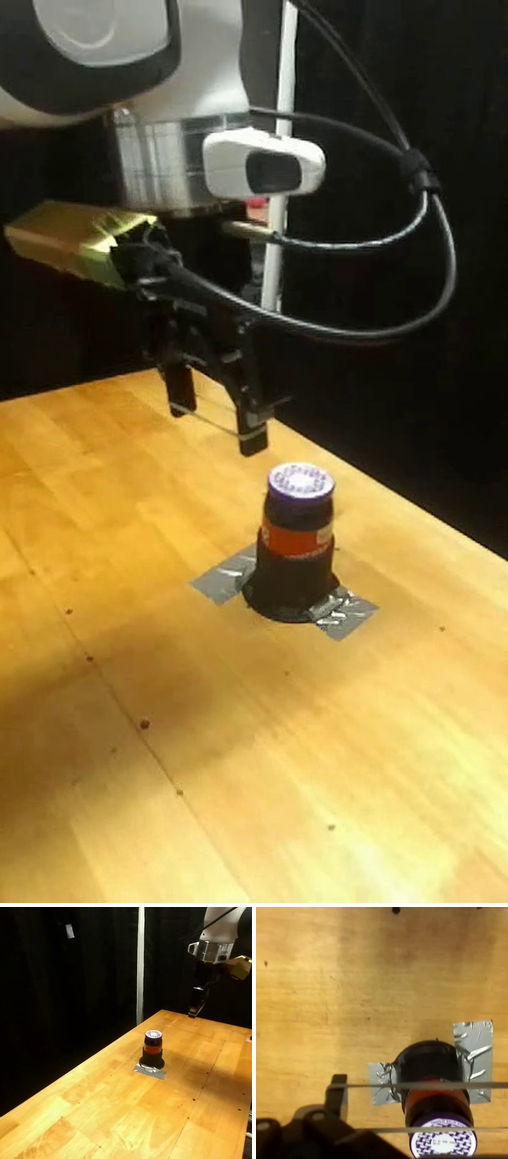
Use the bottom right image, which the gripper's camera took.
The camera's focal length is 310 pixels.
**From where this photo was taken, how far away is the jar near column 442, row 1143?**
I'd estimate 30.8 cm.

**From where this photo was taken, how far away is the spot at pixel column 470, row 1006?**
I'd estimate 39.1 cm.

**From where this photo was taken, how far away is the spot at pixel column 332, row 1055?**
I'd estimate 42.6 cm.

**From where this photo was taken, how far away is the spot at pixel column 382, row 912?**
I'd estimate 35.3 cm.

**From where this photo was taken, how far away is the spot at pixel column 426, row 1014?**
I'd estimate 39.8 cm.

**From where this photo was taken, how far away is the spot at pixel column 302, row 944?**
I'd estimate 37.0 cm.

